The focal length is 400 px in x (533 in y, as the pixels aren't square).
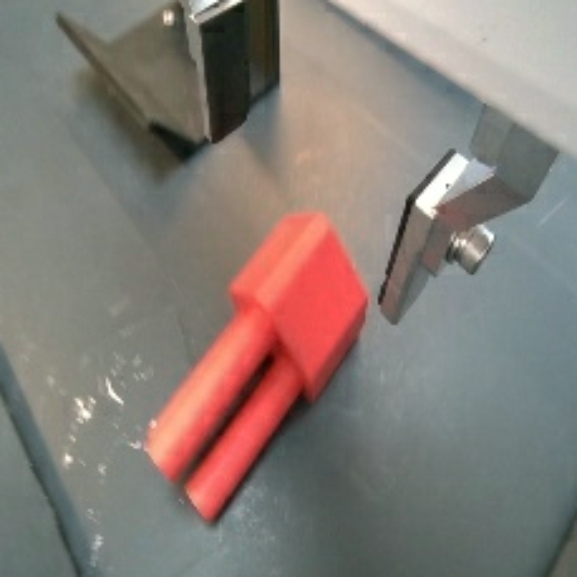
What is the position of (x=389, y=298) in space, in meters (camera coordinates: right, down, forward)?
(0.035, 0.003, 0.137)

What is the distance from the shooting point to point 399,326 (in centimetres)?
20.9

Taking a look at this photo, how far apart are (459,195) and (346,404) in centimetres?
11.0

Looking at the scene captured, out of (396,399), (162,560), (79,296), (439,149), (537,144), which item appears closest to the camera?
(537,144)

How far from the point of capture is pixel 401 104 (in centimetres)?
27.9

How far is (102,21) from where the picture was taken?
1.075 feet

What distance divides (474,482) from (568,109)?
15.3cm

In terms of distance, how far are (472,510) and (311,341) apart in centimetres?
9.0

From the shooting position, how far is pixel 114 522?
0.565 feet

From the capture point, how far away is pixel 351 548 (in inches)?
6.62

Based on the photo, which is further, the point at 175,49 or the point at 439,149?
the point at 175,49

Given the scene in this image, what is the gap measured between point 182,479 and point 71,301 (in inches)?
4.03

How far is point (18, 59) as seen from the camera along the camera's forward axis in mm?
309

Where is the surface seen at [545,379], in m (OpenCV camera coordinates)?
(0.127, 0.033, 0.197)

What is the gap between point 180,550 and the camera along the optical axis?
16.8cm

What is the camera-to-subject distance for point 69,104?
28.5 centimetres

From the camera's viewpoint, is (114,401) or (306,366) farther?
(114,401)

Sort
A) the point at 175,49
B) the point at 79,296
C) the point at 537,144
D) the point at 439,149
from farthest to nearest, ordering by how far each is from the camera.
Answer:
the point at 175,49 → the point at 439,149 → the point at 79,296 → the point at 537,144

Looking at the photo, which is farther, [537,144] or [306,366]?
[306,366]

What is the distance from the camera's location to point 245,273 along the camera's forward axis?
18.6 centimetres

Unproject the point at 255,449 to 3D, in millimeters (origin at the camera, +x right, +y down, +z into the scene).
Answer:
(-14, 52, 172)

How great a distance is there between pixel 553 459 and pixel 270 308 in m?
0.139

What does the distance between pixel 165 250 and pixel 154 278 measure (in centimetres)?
1.5
